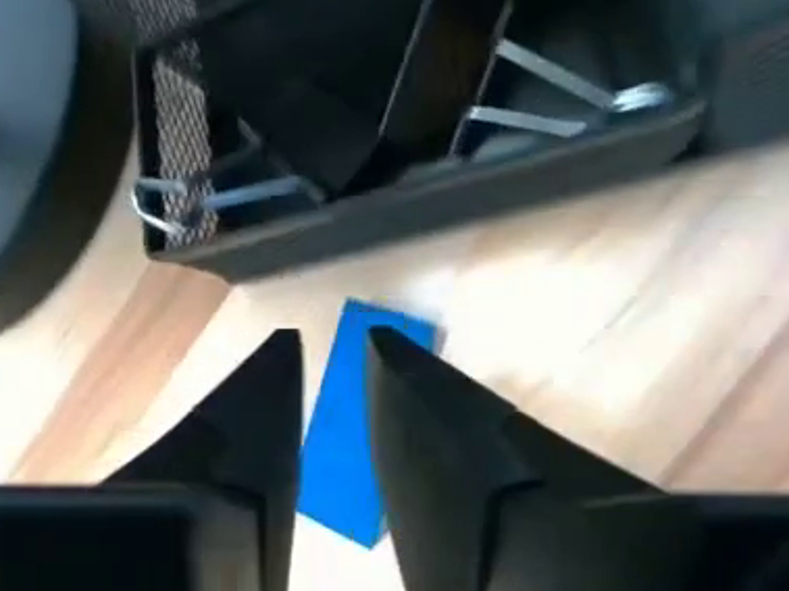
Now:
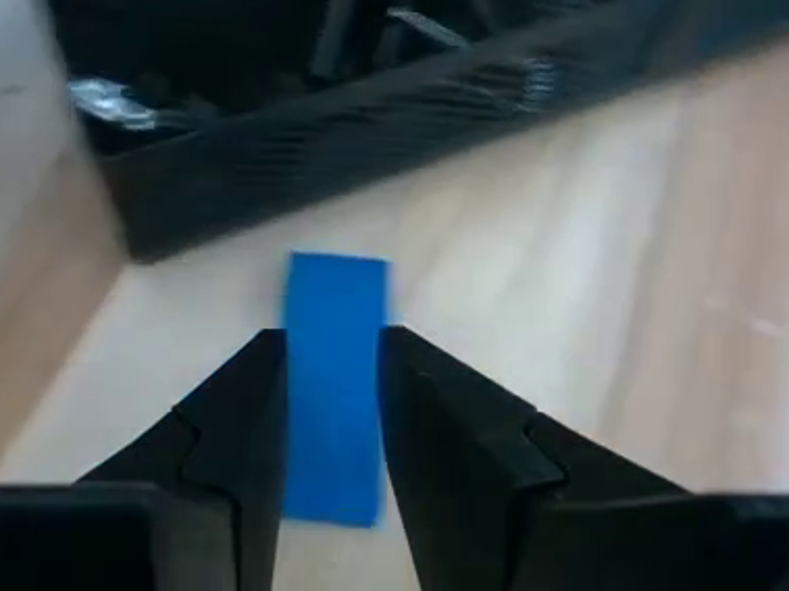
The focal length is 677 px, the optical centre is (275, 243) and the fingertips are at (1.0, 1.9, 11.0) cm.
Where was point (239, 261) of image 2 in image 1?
[310, 293]
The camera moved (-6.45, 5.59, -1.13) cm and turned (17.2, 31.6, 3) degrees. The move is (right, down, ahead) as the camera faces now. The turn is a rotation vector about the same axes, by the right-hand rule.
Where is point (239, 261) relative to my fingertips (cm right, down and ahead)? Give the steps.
Match in image 1: (310, 293)
Lens distortion: small
With the camera's turn undone = (310, 293) rotated by (-17.2, -31.6, -3) degrees = (-102, 547)
Parallax in x = -102 - 239 = -341 px
Pixels from centre = -102 - 275 = -377 px
Depth = (focal length * move right - pixels from centre * move ahead) / parallax = (677 * (-6.45) - (-377) * (-1.13)) / (-341) = (-4366.65 - 426.01) / (-341) = -4792.66 / (-341) = 14.1 cm
Right of the camera = (x - centre x) * depth / focal length = (239 - 275) * 14.1 / 677 = -0.7 cm
Down from the camera = (y - centre y) * depth / focal length = (261 - 243) * 14.1 / 677 = 0.4 cm
From the fingertips = (right, down, depth) - fingertips = (-0.7, 0.4, 14.1) - (1.0, 1.9, 11.0) = (-1.7, -1.5, 3.1) cm
Is that point where the fingertips would close? no
